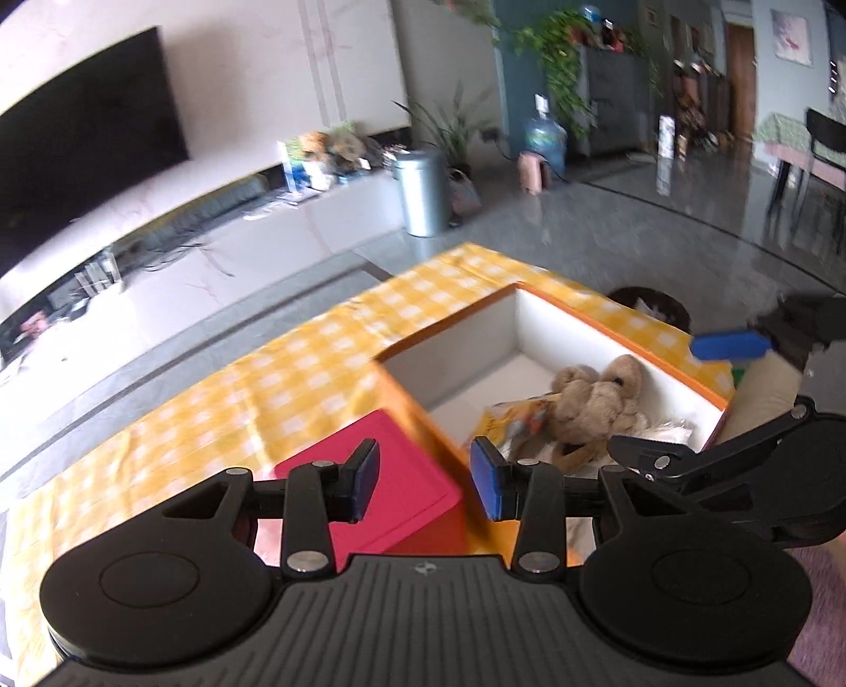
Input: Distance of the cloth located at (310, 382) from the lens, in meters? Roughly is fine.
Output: 0.53
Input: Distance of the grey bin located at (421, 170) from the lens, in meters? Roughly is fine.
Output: 1.65
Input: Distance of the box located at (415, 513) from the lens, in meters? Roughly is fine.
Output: 0.24
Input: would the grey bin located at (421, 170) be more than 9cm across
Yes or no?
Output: yes
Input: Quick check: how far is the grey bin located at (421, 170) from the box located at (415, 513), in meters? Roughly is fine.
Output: 1.69
